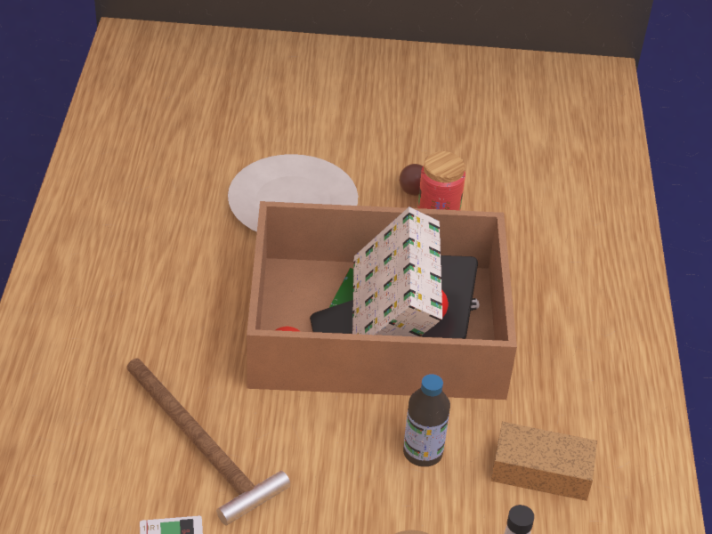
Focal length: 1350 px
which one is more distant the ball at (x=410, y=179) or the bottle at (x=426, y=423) The ball.
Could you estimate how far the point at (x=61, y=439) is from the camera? 199 cm.
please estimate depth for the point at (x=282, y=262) 228 cm.
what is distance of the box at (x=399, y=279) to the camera 204 cm.
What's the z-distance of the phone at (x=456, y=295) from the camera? 219 cm.
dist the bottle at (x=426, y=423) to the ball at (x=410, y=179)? 60 cm.
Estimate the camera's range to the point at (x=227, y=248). 230 cm.
